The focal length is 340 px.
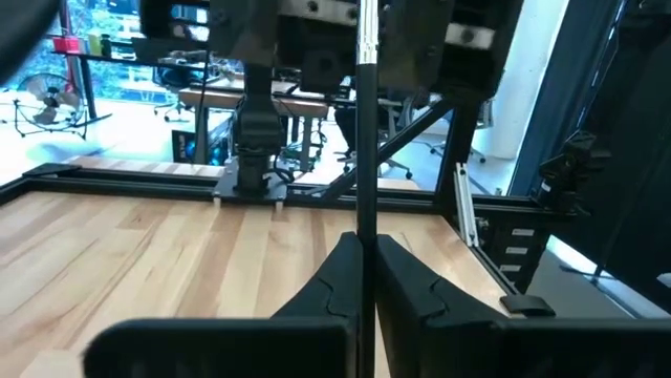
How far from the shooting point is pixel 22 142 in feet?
9.776

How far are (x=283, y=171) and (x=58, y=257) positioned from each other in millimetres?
349

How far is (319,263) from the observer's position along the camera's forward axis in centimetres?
46.9

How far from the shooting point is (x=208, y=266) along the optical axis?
17.10 inches

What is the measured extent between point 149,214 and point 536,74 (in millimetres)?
3740

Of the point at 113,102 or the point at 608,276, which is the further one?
the point at 113,102

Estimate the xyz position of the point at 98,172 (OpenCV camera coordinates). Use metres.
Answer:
(-0.441, -0.036, 0.619)

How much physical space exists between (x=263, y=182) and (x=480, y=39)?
0.500 m

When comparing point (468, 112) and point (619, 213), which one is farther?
point (619, 213)

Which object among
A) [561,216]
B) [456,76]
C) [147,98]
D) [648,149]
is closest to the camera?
[456,76]

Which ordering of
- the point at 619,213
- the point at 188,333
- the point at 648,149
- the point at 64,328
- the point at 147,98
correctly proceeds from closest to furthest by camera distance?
1. the point at 188,333
2. the point at 64,328
3. the point at 648,149
4. the point at 619,213
5. the point at 147,98

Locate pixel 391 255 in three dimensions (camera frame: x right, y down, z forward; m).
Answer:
(0.014, 0.016, 0.088)

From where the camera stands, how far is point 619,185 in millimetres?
2009

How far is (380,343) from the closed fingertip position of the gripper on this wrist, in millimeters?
276

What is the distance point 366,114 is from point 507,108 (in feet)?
13.072

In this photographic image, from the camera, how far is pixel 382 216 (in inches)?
24.44

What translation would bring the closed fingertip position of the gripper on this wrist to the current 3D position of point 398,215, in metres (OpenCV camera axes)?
(0.104, 0.025, 0.524)

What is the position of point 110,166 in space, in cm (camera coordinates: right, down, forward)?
(-45.0, -5.1, 66.8)

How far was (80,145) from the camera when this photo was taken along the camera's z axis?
3.044 m

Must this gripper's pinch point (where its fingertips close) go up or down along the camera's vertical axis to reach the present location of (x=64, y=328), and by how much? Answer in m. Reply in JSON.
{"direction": "down", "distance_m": 0.111}

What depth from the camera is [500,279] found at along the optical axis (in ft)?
1.559

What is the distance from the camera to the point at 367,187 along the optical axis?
9.9 centimetres

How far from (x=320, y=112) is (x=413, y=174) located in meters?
1.603

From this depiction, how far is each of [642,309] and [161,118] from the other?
4432 millimetres

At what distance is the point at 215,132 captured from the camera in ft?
6.830

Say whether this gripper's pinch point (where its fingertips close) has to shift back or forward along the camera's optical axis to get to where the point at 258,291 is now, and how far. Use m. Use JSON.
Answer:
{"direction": "forward", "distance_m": 0.291}

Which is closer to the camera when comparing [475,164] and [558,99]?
[558,99]
